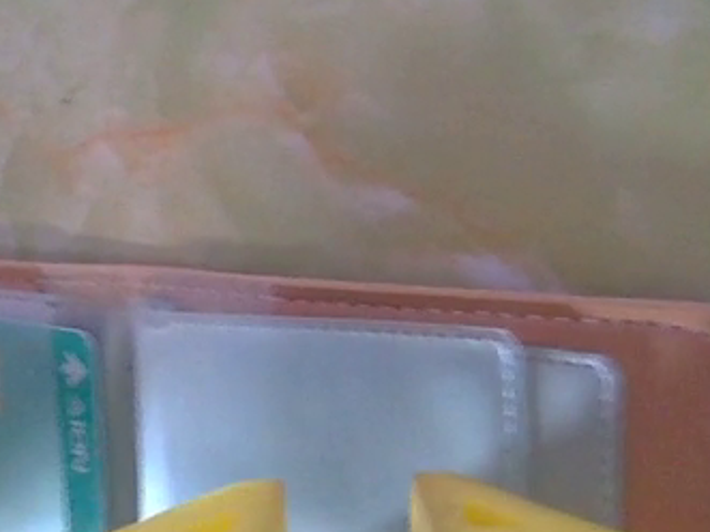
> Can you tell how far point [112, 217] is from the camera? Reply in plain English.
Along the camera's viewing axis, point [112, 217] is 13.0 cm out.
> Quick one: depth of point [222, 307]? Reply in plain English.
In this image, the depth of point [222, 307] is roughly 11.6 cm.
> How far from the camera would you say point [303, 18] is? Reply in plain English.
Relative to the camera, point [303, 18] sits at a depth of 11.0 cm.
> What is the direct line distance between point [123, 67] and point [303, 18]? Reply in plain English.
The segment joining point [123, 67] and point [303, 18] has a length of 3.3 cm.
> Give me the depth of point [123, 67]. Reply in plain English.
The scene depth at point [123, 67] is 12.5 cm.
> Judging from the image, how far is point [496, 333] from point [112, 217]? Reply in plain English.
The estimated distance from point [112, 217] to point [496, 333] is 6.4 cm.
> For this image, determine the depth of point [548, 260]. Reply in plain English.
The depth of point [548, 260] is 10.0 cm.
